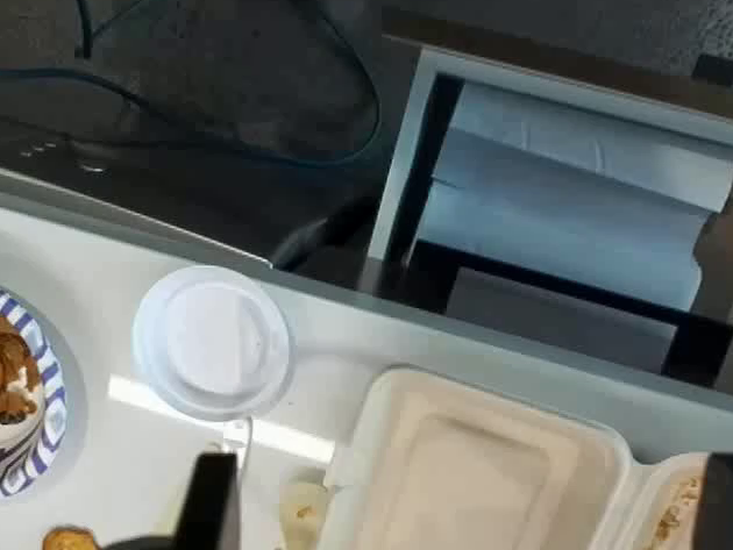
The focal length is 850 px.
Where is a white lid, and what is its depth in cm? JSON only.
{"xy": [212, 350], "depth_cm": 50.4}
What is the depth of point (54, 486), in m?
0.559
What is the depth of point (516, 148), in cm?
59.6
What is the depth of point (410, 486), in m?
0.508
